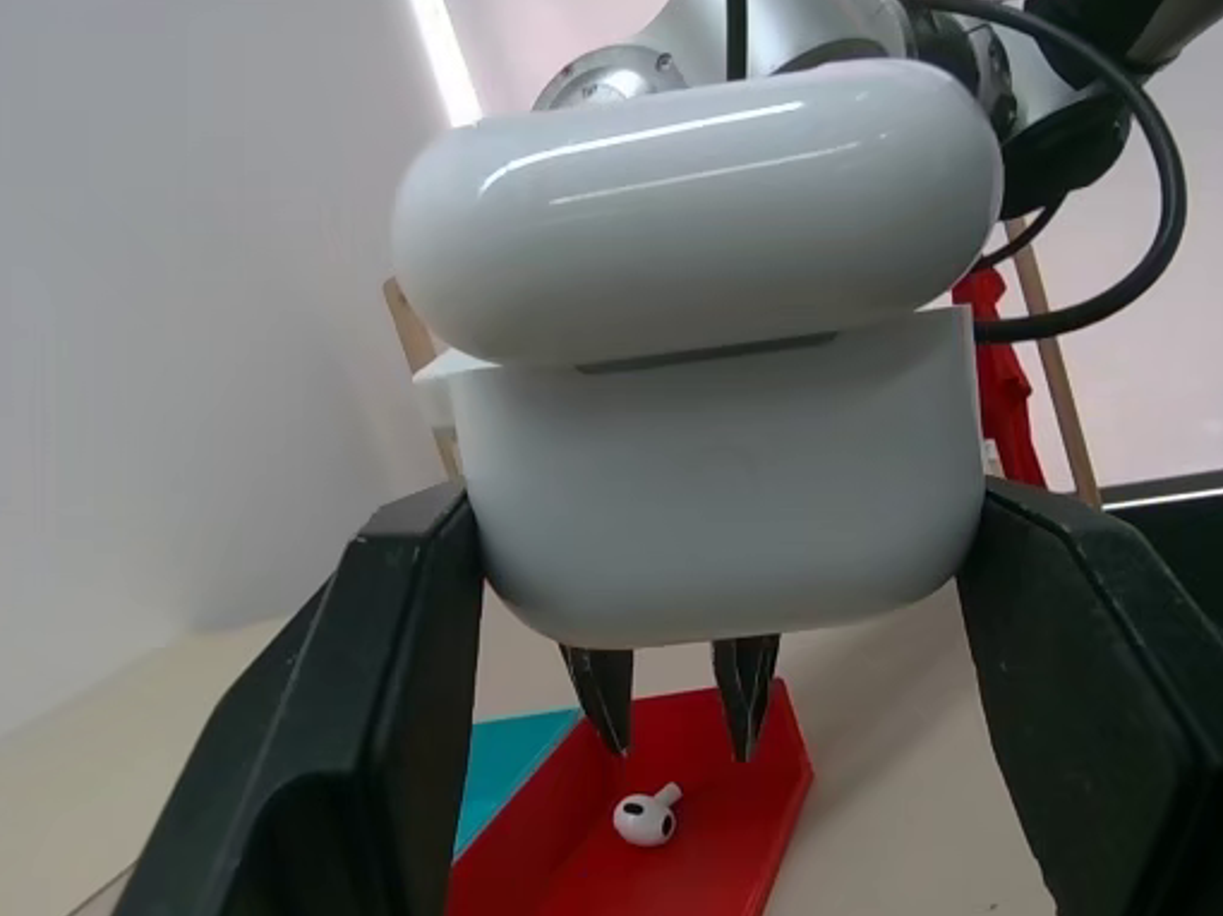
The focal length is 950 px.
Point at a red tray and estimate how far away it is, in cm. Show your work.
Pixel: (574, 874)
Endpoints: (485, 829), (787, 841)
Size in the image = √((787 − 485)² + (841 − 829)²) = 302 px
Actual size ≈ 8.5 cm
Depth = focal length × actual size ÷ size in the image = 950 × 8.5 ÷ 302 = 26.7 cm
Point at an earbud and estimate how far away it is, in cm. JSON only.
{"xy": [643, 816], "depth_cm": 28.1}
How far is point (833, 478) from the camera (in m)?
0.083
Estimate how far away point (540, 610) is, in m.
0.087
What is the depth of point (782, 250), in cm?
7.1
